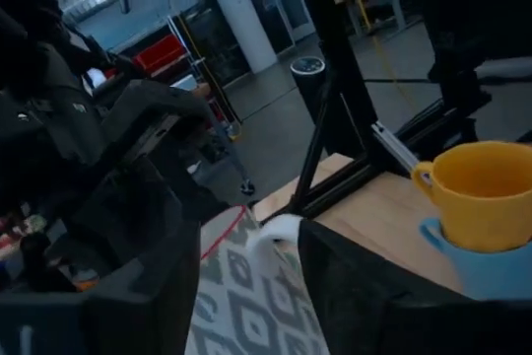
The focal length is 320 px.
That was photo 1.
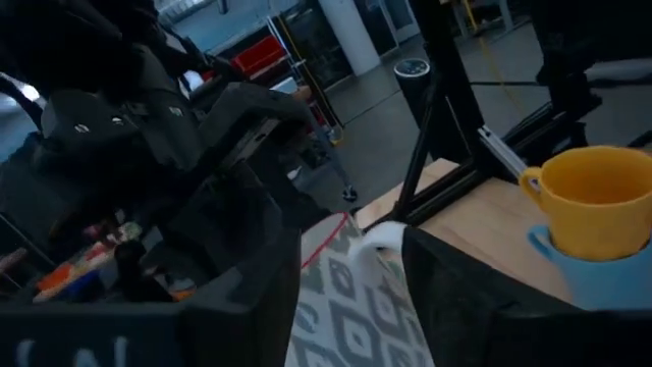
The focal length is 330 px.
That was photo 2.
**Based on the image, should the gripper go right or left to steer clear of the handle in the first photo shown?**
left

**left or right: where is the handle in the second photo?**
right

